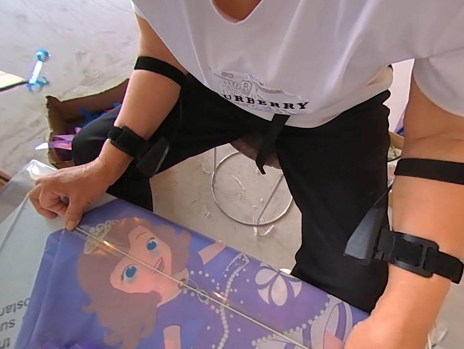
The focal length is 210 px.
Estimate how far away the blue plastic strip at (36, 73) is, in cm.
113.2
